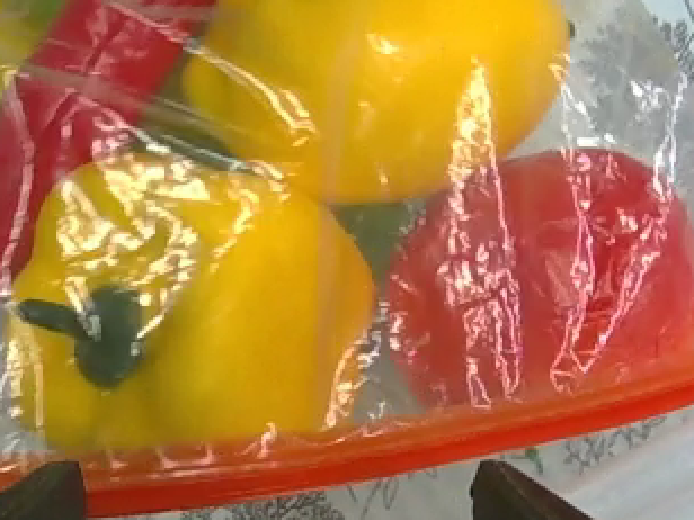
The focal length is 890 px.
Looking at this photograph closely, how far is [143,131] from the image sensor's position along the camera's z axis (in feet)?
0.634

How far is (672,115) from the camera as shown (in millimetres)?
313

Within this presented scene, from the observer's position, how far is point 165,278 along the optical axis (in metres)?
0.180

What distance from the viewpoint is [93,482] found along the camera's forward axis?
0.157 m

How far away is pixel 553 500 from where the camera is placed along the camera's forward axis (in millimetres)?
121

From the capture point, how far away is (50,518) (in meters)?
0.126
